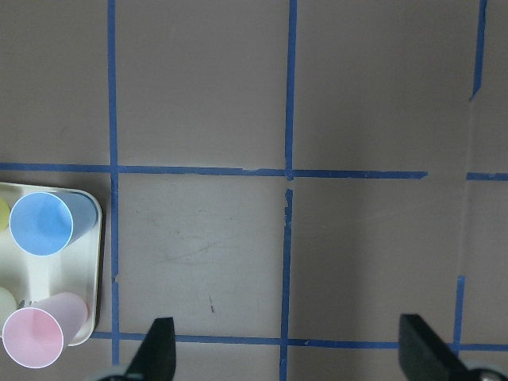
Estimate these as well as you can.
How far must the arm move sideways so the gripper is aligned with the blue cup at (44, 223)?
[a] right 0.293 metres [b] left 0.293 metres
b
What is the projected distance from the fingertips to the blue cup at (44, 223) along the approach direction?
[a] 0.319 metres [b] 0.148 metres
a
